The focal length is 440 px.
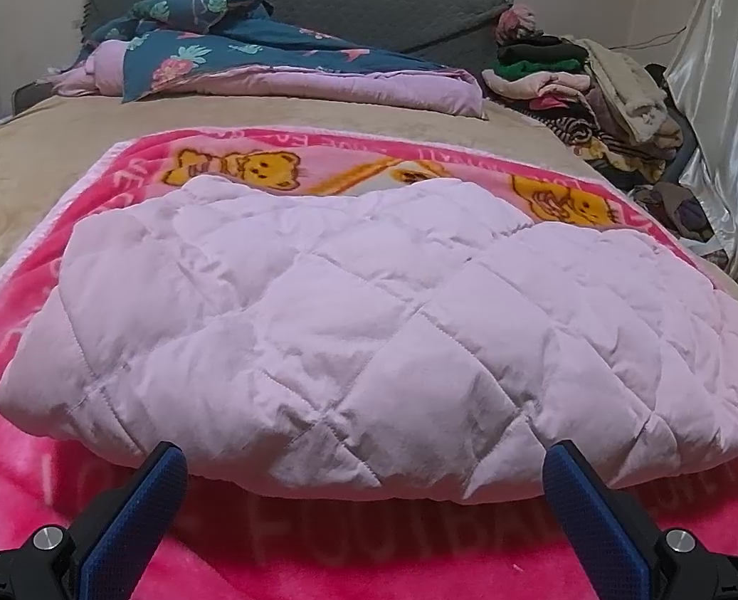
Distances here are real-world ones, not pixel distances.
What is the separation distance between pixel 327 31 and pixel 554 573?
2188 mm

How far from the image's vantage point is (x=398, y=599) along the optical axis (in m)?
0.20

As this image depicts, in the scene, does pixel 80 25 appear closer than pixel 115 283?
No

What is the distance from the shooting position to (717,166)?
147.9cm

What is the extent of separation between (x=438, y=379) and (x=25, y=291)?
0.40 meters

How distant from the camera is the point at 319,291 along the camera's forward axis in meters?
0.21

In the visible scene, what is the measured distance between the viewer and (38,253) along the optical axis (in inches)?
14.84

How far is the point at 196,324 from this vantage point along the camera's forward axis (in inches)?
7.35

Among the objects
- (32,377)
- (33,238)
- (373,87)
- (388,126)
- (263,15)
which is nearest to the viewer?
(32,377)

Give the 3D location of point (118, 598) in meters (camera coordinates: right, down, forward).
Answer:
(-0.050, 0.058, 0.061)

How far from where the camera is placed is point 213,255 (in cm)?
21.8

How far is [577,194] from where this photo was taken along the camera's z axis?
0.76 m

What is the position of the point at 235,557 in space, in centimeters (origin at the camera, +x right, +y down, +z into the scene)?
(-7.2, 13.8, 19.8)

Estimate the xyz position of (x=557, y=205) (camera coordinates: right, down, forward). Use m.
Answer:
(0.342, -0.176, 0.732)

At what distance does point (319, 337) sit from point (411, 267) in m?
0.07

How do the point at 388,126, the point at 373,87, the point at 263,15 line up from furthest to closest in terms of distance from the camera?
the point at 263,15 > the point at 373,87 > the point at 388,126

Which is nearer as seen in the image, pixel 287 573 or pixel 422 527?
pixel 287 573

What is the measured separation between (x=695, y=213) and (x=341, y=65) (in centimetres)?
149.6

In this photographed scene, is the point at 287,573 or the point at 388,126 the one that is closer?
the point at 287,573

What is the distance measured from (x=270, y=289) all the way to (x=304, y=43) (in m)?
1.50

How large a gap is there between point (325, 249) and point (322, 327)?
60 mm

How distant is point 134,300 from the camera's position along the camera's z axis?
7.20 inches

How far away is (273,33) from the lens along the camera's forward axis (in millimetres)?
1360
